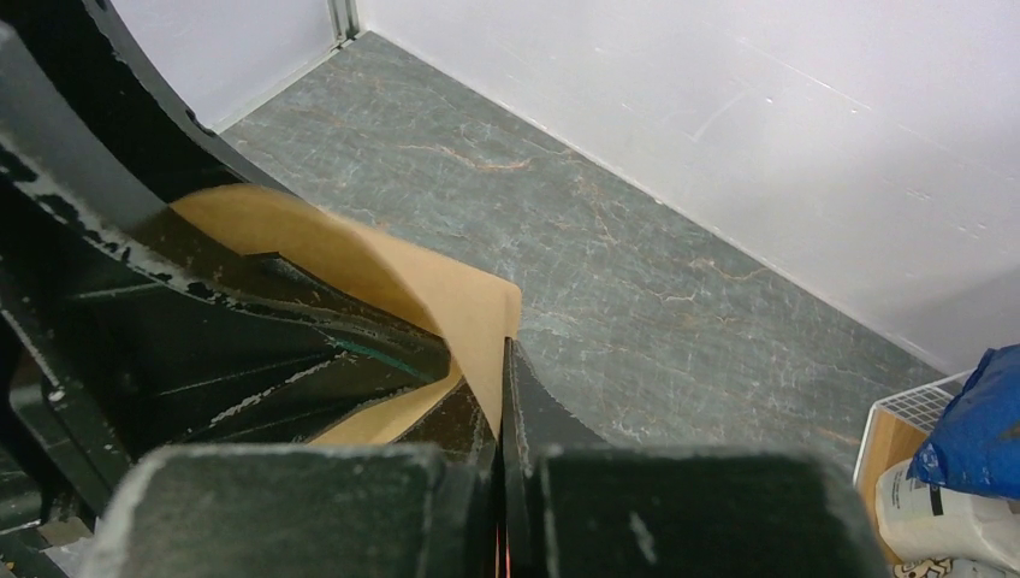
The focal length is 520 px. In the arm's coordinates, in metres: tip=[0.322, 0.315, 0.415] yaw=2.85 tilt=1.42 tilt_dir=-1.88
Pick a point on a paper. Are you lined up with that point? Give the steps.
Paper: pixel (355, 246)
Going straight down, the gripper lands at: (459, 520)
Offset right in the image ≈ -0.037 m
Offset up in the image ≈ 0.010 m
Image right, in the arm's axes = (cos(yaw), sin(yaw)) = (cos(2.85), sin(2.85)) = (-0.958, 0.287)
Image up, in the arm's axes = (-sin(yaw), cos(yaw)) = (-0.287, -0.958)
Move = offset right × image right + offset up × image up = -0.037 × (-0.958, 0.287) + 0.010 × (-0.287, -0.958) = (0.033, -0.020) m
New position = tip + move = (0.322, 0.315) + (0.033, -0.020) = (0.355, 0.295) m
Distance to move = √(0.033² + (-0.020)²) = 0.039 m
Lined up (within 0.02 m)? 0.039 ≥ 0.02, so no
